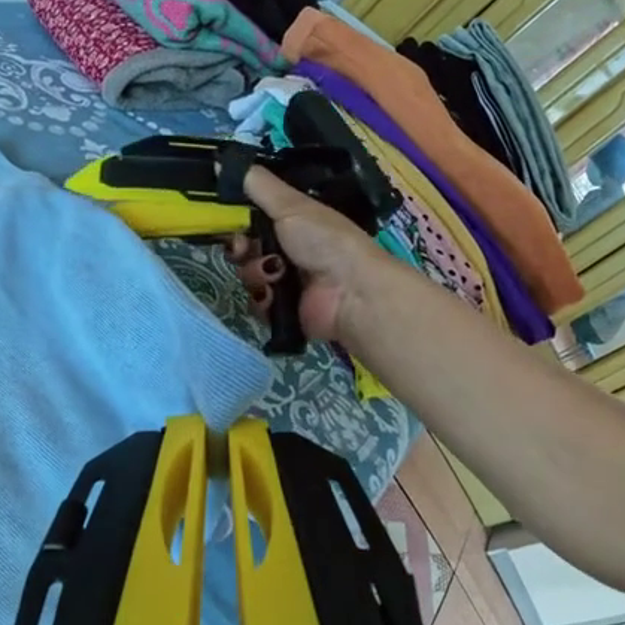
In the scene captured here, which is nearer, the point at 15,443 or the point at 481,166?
the point at 15,443

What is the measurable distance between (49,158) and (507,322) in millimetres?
711

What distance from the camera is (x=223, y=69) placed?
824 mm

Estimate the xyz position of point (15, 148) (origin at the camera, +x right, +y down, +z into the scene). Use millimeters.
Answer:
(-398, -267, 493)

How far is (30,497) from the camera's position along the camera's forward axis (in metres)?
0.27

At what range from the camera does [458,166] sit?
0.63 meters

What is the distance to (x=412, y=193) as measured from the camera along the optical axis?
2.046 ft

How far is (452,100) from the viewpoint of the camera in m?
1.05

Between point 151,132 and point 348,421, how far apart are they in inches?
24.00

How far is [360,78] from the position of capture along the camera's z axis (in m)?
0.64

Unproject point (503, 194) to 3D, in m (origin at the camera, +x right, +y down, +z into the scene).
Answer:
(0.292, -0.190, 0.624)

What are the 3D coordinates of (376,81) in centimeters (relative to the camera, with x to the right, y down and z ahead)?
(11.4, -36.9, 64.1)

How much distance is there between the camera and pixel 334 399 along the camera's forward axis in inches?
23.55

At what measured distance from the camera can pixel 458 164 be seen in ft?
2.07

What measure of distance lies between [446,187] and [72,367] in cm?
55.9

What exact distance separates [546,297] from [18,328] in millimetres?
707

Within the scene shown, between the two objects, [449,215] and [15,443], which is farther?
[449,215]

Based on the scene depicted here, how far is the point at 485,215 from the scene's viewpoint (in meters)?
0.62

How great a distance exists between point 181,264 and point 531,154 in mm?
941

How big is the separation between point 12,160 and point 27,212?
0.376 ft
